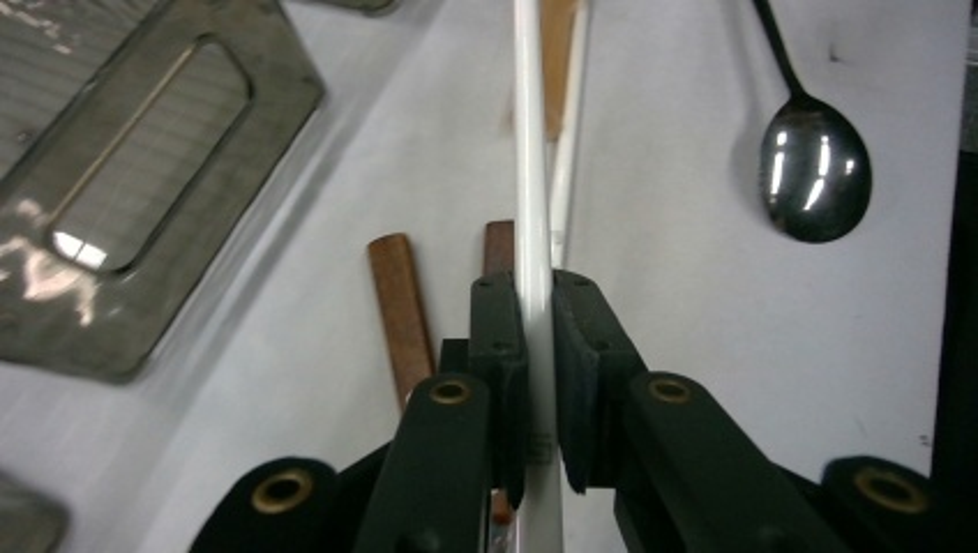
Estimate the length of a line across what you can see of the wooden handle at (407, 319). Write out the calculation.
Physical size ≈ 1.3 cm
Edges: (385, 324), (423, 316)
Apparent size = √((423 − 385)² + (324 − 316)²) = 39 px
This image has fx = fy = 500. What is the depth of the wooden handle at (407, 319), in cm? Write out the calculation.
Depth = focal length × physical size ÷ apparent size = 500 × 1.3 ÷ 39 = 16.7 cm
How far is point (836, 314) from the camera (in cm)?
16.2
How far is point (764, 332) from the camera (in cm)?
16.3
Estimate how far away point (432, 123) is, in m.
0.212
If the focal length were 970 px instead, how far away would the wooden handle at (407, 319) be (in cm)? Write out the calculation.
Depth = focal length × physical size ÷ apparent size = 970 × 1.3 ÷ 39 = 32.3 cm
